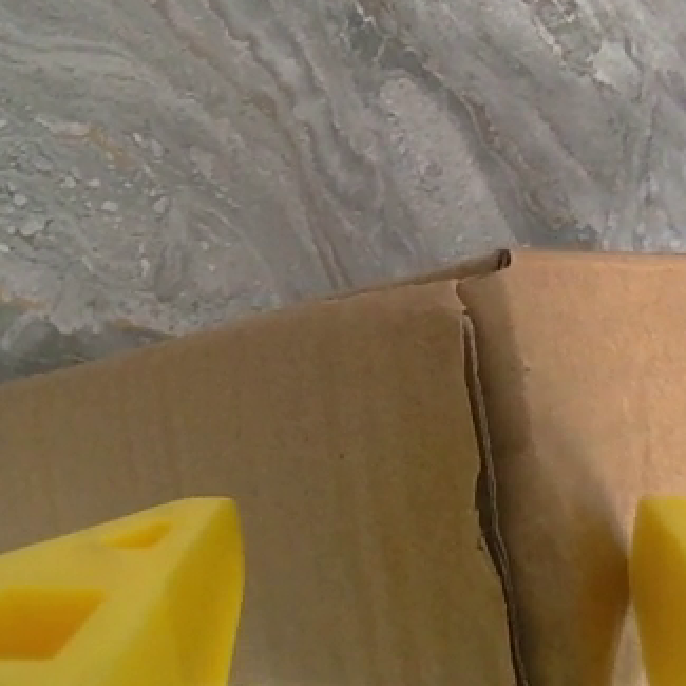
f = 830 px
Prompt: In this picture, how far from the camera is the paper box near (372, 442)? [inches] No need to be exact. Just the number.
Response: 4

